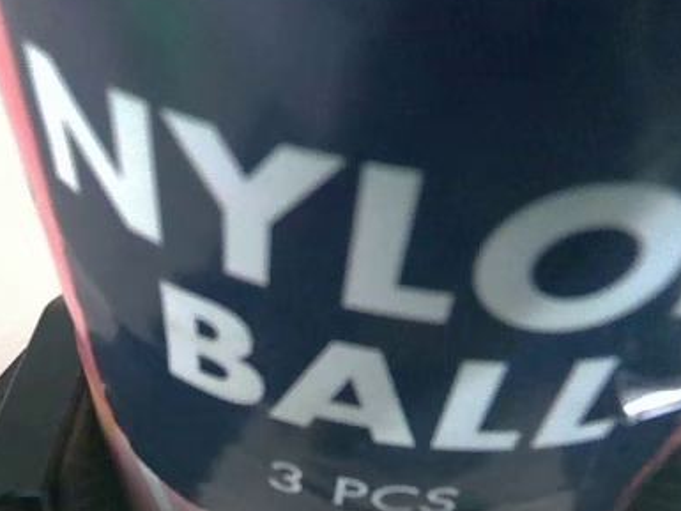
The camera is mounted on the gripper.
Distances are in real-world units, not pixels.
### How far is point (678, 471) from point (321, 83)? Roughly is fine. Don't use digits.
five centimetres

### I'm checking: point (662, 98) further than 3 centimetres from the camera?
yep

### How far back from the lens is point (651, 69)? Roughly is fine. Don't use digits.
four centimetres

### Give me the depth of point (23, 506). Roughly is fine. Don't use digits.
six centimetres

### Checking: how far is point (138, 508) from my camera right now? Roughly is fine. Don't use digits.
seven centimetres

